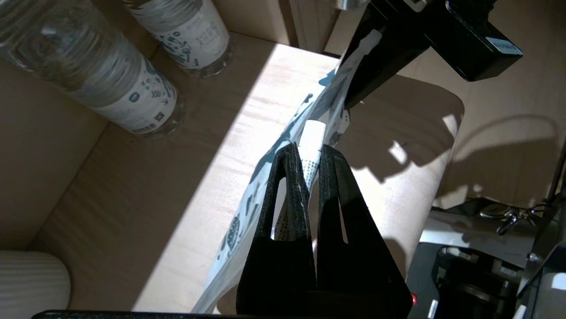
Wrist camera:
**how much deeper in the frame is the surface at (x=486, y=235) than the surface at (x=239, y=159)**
About 37.9 centimetres

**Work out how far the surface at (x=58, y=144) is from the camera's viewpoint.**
About 29.6 centimetres

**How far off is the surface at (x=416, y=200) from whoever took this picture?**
About 25.0 centimetres

